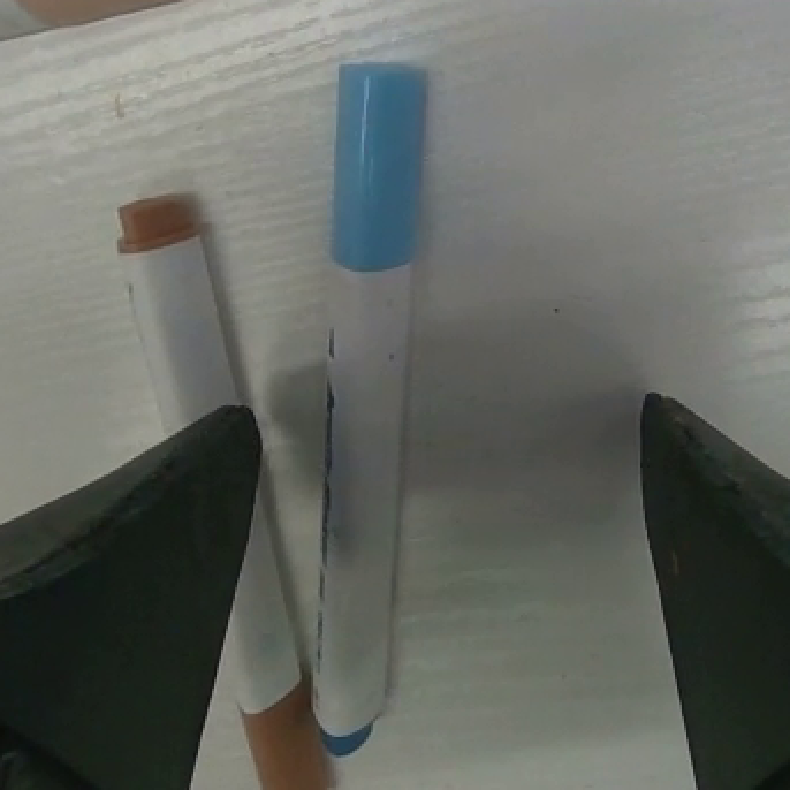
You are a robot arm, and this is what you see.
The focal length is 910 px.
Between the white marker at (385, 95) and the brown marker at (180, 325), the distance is 2.0 inches.
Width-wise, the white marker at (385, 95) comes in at 0.5 inches.
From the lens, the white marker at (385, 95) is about 5.3 inches away.
